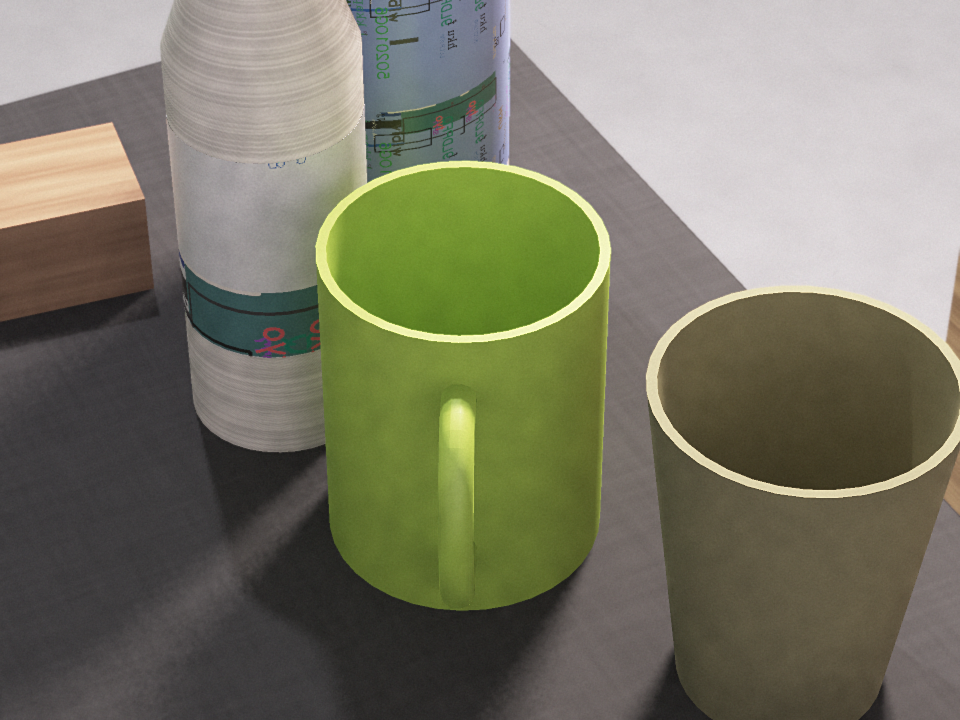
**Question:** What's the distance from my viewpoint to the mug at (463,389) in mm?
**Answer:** 733 mm.

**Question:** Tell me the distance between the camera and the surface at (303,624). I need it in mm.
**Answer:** 790 mm.

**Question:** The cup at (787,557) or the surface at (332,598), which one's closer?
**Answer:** The cup at (787,557).

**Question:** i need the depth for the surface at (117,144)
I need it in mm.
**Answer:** 912 mm.

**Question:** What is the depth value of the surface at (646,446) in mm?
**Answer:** 851 mm.

